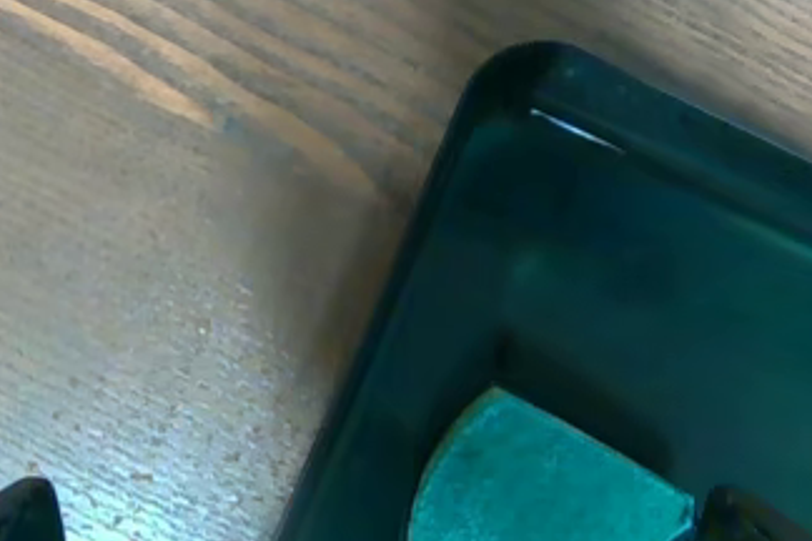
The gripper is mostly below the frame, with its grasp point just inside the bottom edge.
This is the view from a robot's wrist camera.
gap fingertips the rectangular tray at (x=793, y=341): 21cm
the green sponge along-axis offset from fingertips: 9cm
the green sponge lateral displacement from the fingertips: 4cm to the right
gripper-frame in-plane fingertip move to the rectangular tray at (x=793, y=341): 13cm to the right and 7cm down
